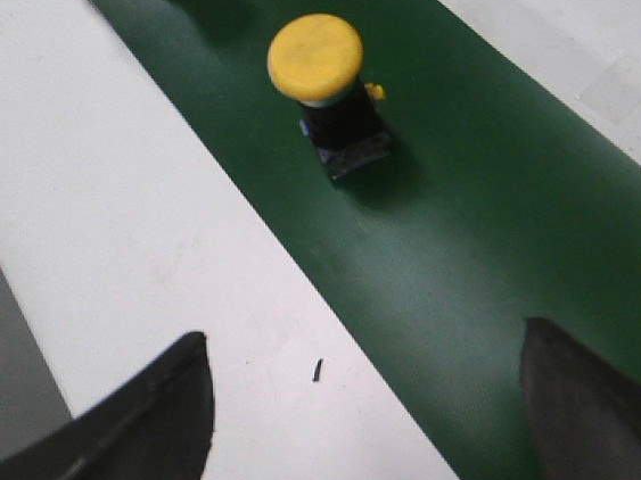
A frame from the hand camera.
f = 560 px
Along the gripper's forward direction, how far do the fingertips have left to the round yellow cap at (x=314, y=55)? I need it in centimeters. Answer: Roughly 9.1 cm.
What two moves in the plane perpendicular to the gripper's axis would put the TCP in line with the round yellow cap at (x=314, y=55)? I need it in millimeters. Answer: Left 19 mm, up 56 mm.
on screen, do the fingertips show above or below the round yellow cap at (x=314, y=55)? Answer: Below.
